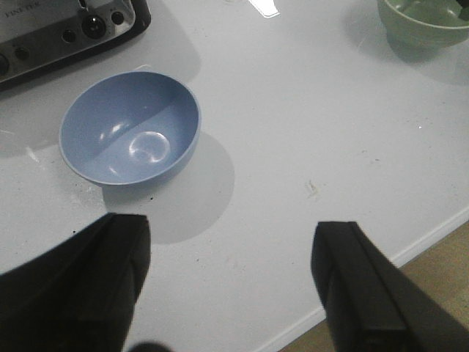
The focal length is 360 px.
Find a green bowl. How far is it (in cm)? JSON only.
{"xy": [423, 23], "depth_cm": 40.0}
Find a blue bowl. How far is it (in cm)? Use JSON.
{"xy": [130, 130], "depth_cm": 40.4}
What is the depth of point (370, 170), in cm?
37.0
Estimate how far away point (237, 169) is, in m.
0.38
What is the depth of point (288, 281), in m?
0.32
